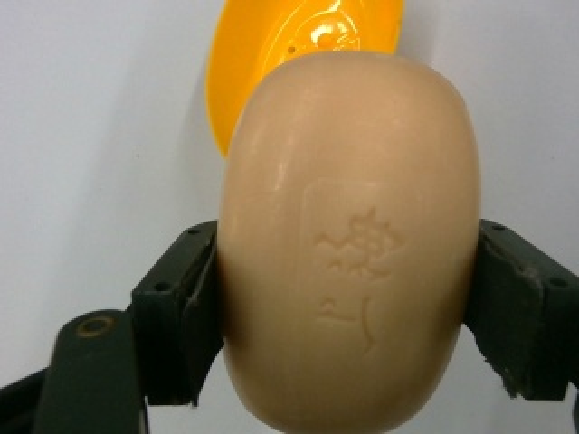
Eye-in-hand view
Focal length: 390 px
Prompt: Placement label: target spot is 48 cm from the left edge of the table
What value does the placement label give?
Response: 48 cm

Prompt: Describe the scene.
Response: A black gripper has its jaws on either side of a rounded tan soap bar with markings pressed into its surface. Behind the bar is a shiny yellow-orange dish, partly hidden from view. The background is a plain, pale surface.

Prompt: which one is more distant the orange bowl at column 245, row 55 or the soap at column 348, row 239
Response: The orange bowl.

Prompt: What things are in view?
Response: A tan soap bar, a yellow-orange dish, black gripper jaws and a pale surface are in view.

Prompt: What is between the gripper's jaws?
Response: A tan soap bar is between the two black gripper jaws.

